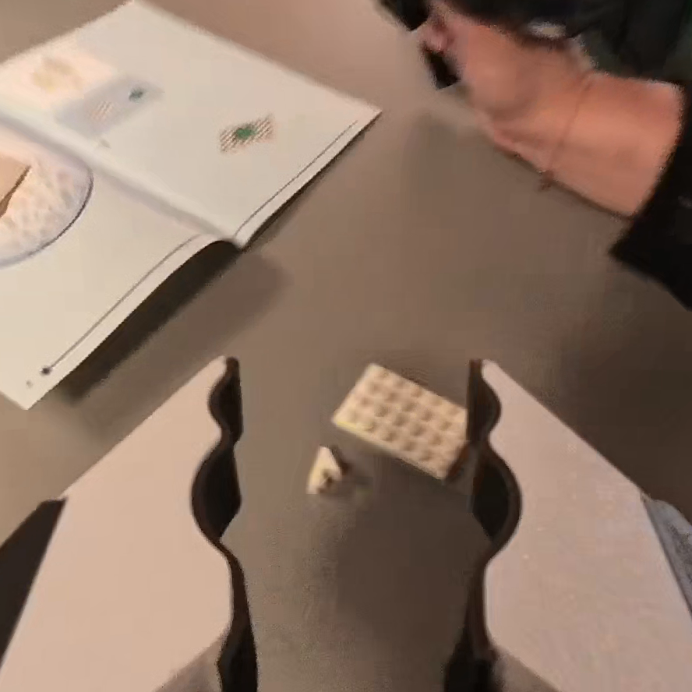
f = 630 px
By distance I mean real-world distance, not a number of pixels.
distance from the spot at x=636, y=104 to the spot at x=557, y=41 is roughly 0.05 m
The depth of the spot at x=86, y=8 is 0.41 m.
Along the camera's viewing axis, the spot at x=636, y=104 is 0.30 m out.
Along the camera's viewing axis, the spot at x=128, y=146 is 0.33 m out.
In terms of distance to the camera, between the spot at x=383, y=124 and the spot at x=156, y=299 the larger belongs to the spot at x=383, y=124.
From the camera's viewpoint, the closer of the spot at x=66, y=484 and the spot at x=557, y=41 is the spot at x=66, y=484.
